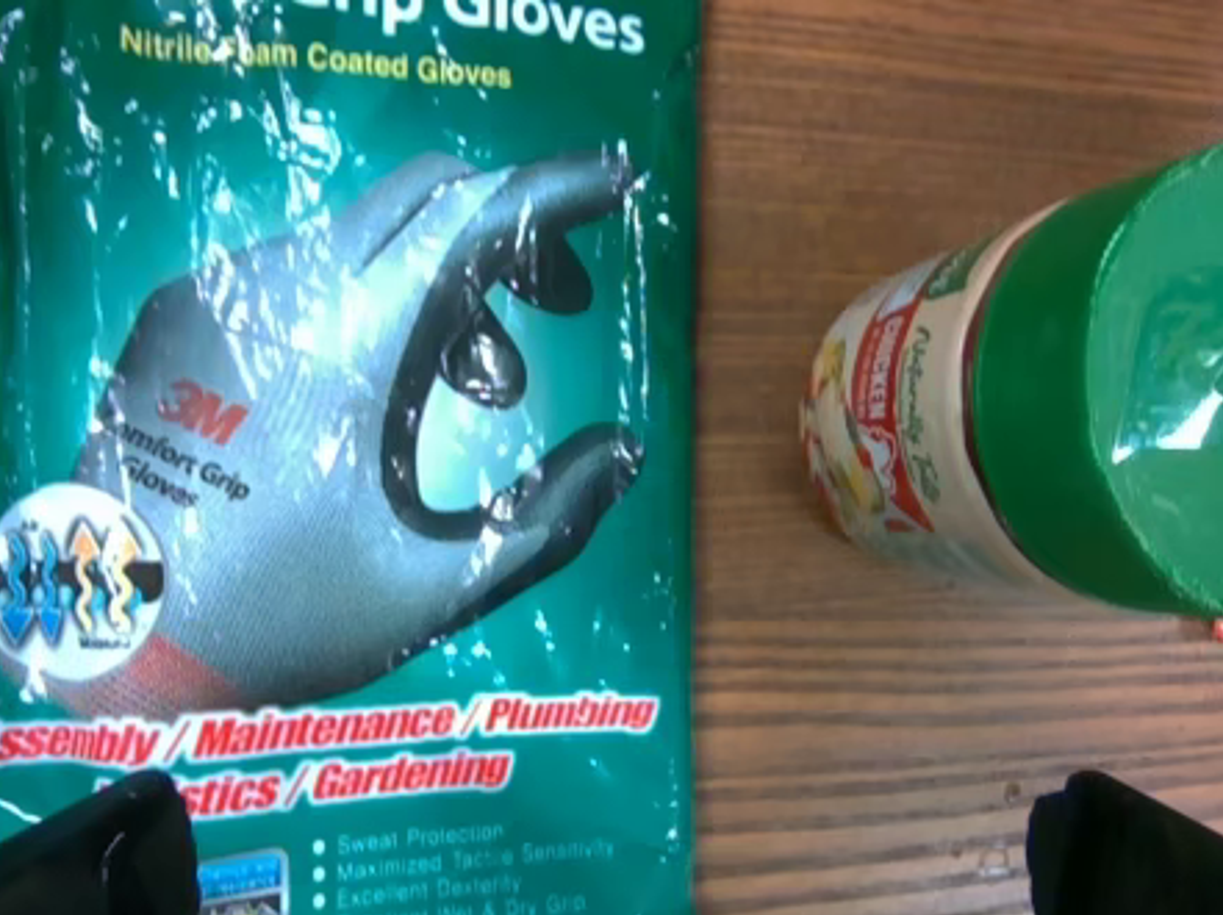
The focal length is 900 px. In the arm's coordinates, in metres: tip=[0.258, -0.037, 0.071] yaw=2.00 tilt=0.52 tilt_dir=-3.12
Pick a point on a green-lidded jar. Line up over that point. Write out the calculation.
Green-lidded jar: pixel (1138, 400)
Going straight down, the gripper lands at: (533, 691)
Gap right in the image ≈ 0.069 m
Gap up in the image ≈ 0.048 m
Image right, in the arm's axes = (cos(yaw), sin(yaw)) = (cos(2.00), sin(2.00)) = (-0.416, 0.909)
Image up, in the arm's axes = (-sin(yaw), cos(yaw)) = (-0.909, -0.416)
Move = gap right × image right + gap up × image up = 0.069 × (-0.416, 0.909) + 0.048 × (-0.909, -0.416) = (-0.072, 0.043) m
Goal = tip + move = (0.258, -0.037) + (-0.072, 0.043) = (0.186, 0.006) m
Length of the move = √((-0.072)² + 0.043²) = 0.084 m
Lined up before the move (within 0.02 m)? 0.084 ≥ 0.02, so no
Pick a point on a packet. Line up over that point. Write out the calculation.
Packet: pixel (311, 217)
Going straight down, the gripper lands at: (533, 691)
Gap right in the image ≈ -0.040 m
Gap up in the image ≈ 0.083 m
Image right, in the arm's axes = (cos(yaw), sin(yaw)) = (cos(2.00), sin(2.00)) = (-0.416, 0.909)
Image up, in the arm's axes = (-sin(yaw), cos(yaw)) = (-0.909, -0.416)
Move = gap right × image right + gap up × image up = -0.040 × (-0.416, 0.909) + 0.083 × (-0.909, -0.416) = (-0.059, -0.071) m
Goal = tip + move = (0.258, -0.037) + (-0.059, -0.071) = (0.199, -0.108) m
Length of the move = √((-0.059)² + (-0.071)²) = 0.092 m
Lined up before the move (within 0.02 m)? 0.092 ≥ 0.02, so no
